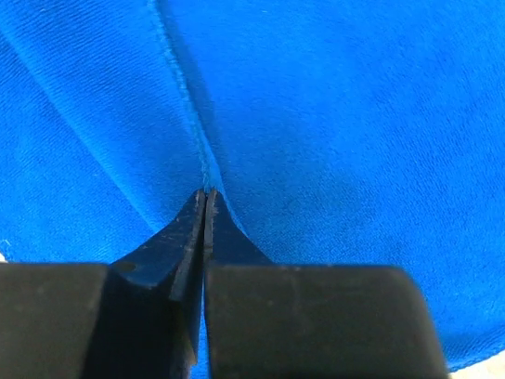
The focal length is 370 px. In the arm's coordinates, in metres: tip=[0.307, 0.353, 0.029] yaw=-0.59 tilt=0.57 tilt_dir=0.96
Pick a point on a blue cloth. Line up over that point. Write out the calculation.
Blue cloth: at (317, 76)
Going straight down, the gripper lands at: (207, 191)
Error right in the picture ~ 0.043 m
Error up in the picture ~ 0.048 m
Picture right, in the arm's axes = (cos(yaw), sin(yaw)) = (cos(-0.59), sin(-0.59)) = (0.831, -0.556)
Picture up, in the arm's axes = (-sin(yaw), cos(yaw)) = (0.556, 0.831)
Move = error right * picture right + error up * picture up = 0.043 * (0.831, -0.556) + 0.048 * (0.556, 0.831) = (0.062, 0.016) m
New position = tip + move = (0.307, 0.353) + (0.062, 0.016) = (0.369, 0.369) m
Distance to move = sqrt(0.062**2 + 0.016**2) = 0.064 m
Lined up before the move (within 0.02 m)? 0.064 >= 0.02, so no
